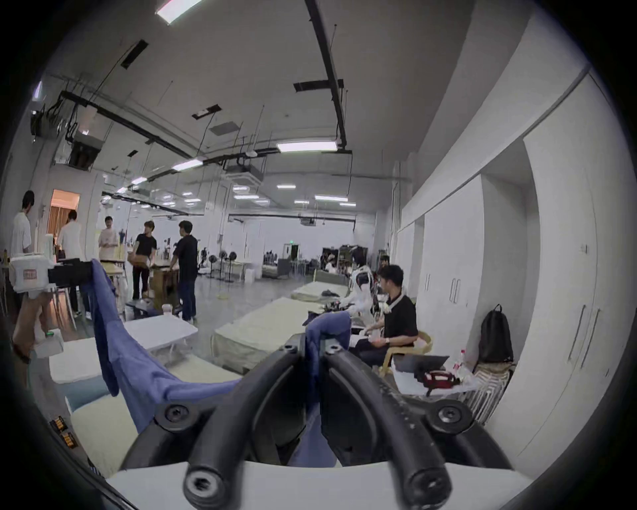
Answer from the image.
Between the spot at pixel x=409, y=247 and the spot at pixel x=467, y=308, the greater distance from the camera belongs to the spot at pixel x=409, y=247.
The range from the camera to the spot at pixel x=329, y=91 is 11 ft.
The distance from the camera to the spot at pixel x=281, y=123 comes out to 16 ft.
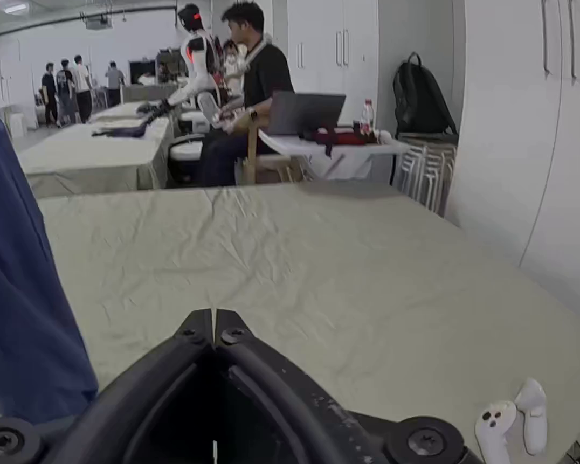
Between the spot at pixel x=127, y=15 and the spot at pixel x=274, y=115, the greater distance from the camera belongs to the spot at pixel x=127, y=15.
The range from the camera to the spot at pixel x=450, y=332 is 2 ft.
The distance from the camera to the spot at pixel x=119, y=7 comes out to 17 ft.
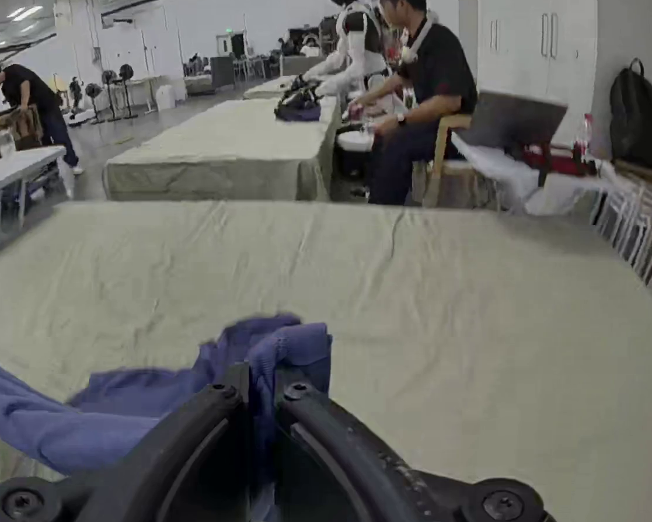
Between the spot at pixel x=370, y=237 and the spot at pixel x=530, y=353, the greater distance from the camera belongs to the spot at pixel x=370, y=237.
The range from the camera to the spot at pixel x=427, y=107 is 4 ft.
